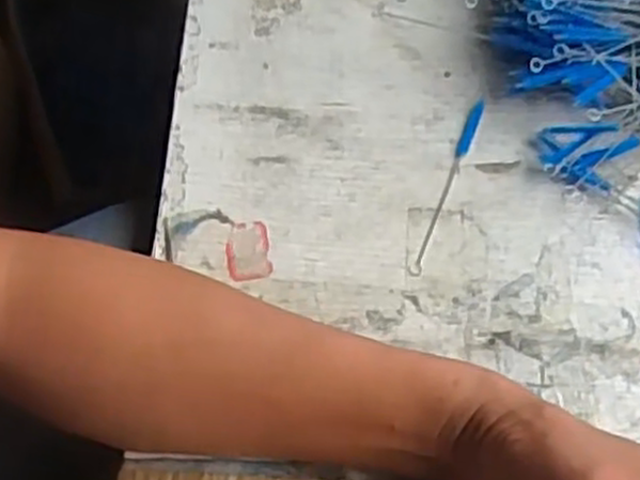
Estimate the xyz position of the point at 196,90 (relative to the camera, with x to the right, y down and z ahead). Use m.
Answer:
(-0.076, -0.091, 0.516)

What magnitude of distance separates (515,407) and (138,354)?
16.4 centimetres

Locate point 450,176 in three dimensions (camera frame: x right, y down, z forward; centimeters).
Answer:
(7.7, -3.7, 49.3)

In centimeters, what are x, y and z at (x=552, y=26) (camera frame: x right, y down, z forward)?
(13.6, -12.4, 49.1)

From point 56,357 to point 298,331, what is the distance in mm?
107

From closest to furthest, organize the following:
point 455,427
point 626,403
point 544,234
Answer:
point 455,427
point 626,403
point 544,234

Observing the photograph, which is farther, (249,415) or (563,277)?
(563,277)

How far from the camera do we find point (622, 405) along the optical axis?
42.6cm

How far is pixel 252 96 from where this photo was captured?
516 mm

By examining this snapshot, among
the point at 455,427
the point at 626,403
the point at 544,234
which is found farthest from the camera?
the point at 544,234

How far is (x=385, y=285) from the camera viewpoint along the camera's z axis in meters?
0.453

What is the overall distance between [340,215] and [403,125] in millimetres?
75

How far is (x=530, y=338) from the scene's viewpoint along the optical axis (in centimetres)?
44.1

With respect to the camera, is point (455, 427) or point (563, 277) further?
point (563, 277)

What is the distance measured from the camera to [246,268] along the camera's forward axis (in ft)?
1.496

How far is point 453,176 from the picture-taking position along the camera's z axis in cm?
49.3

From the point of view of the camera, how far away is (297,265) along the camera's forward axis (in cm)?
45.9

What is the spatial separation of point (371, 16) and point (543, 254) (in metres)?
0.202

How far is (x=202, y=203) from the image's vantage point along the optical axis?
18.80 inches

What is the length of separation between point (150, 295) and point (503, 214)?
216 mm

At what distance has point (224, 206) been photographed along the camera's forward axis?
18.75 inches

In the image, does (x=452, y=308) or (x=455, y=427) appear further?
(x=452, y=308)

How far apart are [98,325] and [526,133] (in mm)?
282
